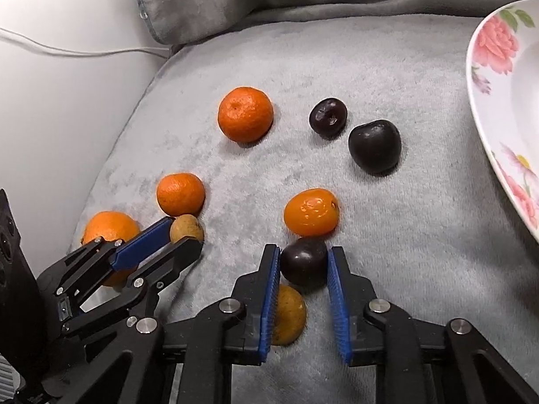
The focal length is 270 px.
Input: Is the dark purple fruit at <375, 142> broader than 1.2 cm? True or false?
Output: True.
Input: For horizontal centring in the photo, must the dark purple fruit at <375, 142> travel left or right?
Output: Left.
